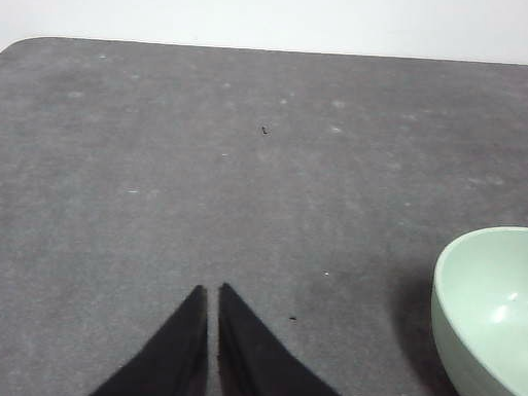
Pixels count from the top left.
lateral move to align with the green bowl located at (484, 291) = 15.2 centimetres right.
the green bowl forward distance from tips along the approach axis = 12.3 centimetres.
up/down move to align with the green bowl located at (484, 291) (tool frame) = 7.8 centimetres down.
